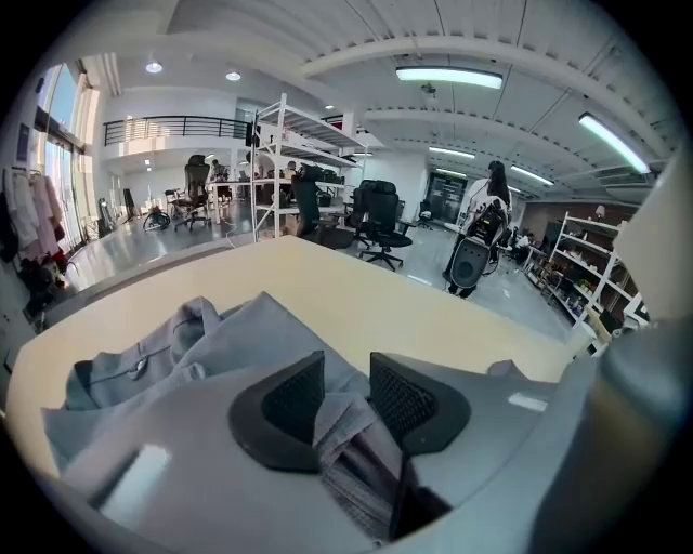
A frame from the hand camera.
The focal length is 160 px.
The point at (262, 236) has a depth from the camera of 2.30 meters.
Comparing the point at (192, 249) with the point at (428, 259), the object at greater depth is the point at (428, 259).
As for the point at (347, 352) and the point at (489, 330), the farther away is the point at (489, 330).
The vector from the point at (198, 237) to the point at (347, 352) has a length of 2.78 meters.
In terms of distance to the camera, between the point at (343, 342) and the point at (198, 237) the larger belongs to the point at (198, 237).
